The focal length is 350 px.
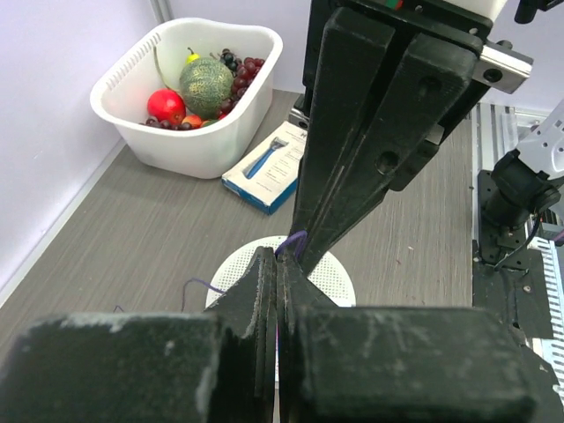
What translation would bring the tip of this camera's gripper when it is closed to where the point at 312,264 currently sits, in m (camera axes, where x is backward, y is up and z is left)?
(-0.014, -0.006, -0.017)

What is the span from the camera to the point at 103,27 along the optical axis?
66.9 cm

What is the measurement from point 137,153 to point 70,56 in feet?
0.651

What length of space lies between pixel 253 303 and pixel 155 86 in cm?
77.1

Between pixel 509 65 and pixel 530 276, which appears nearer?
pixel 509 65

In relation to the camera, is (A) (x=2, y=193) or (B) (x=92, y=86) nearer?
(A) (x=2, y=193)

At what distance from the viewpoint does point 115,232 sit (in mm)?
614

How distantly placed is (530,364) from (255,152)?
0.544 metres

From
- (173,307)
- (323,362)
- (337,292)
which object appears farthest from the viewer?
(173,307)

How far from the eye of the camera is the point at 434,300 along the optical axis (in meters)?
0.520

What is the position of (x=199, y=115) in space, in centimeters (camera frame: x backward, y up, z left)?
(-72.2, 20.4, 17.4)

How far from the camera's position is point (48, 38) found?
22.27 inches

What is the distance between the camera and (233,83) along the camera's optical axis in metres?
0.690

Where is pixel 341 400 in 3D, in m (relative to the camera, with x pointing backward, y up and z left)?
(-0.029, -0.016, -0.005)

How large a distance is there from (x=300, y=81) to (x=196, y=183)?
36.0cm

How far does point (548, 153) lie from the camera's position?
44.5 cm

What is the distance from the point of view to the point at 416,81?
4.44 inches

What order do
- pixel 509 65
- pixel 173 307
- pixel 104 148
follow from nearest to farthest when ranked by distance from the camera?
pixel 509 65
pixel 173 307
pixel 104 148

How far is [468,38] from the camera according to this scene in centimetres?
11.0

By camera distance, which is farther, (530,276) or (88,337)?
(530,276)

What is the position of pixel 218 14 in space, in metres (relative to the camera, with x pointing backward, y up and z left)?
(-0.777, 0.450, 0.147)

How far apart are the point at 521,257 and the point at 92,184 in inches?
30.74

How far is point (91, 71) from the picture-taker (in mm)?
662

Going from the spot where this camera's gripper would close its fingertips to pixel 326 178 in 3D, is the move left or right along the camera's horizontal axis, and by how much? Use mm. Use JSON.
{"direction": "right", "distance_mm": 22}

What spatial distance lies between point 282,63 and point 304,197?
75.4 cm

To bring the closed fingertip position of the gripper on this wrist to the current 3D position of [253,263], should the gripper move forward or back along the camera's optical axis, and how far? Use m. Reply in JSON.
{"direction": "back", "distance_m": 0.030}

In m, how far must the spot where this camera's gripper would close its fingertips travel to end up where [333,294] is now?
0.333
